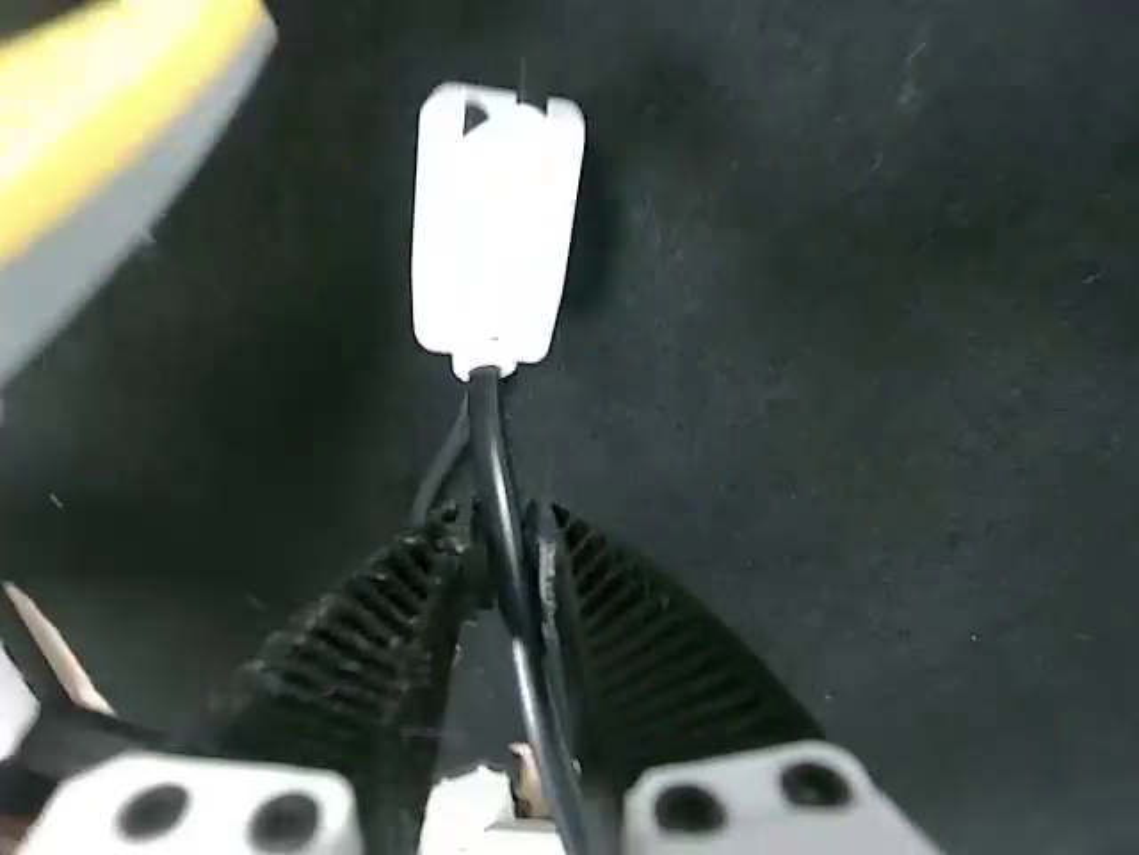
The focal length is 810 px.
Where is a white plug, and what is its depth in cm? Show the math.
Position in the image: (495, 159)
Edge pixels: (413, 226), (569, 243)
Span in the image = √((569 - 413)² + (243 - 226)²) = 157 px
Real span ≈ 2.9 cm
Depth = focal length · real span / span in the image = 810 · 2.9 / 157 = 15.0 cm
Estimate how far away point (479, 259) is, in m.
0.152
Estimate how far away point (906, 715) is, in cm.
24.7
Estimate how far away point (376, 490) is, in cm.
21.1
